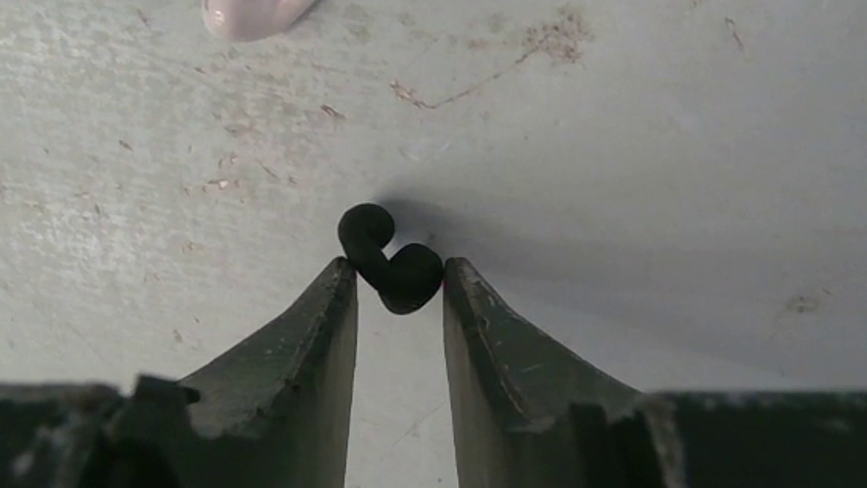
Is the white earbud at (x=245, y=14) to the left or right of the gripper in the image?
left

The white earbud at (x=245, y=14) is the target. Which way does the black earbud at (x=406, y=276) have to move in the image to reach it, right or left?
left

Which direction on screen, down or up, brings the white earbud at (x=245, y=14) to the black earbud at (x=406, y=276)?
down

